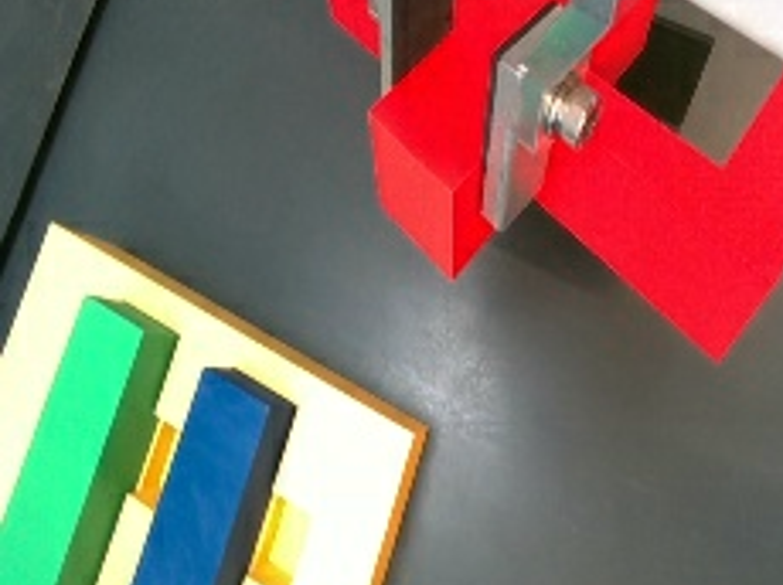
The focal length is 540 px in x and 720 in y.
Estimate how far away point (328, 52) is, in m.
0.353
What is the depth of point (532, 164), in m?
0.144
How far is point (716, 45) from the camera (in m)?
0.316
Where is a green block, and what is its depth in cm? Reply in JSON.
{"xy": [97, 430], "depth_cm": 25.3}
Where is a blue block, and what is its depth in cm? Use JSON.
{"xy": [205, 525], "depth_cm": 23.9}
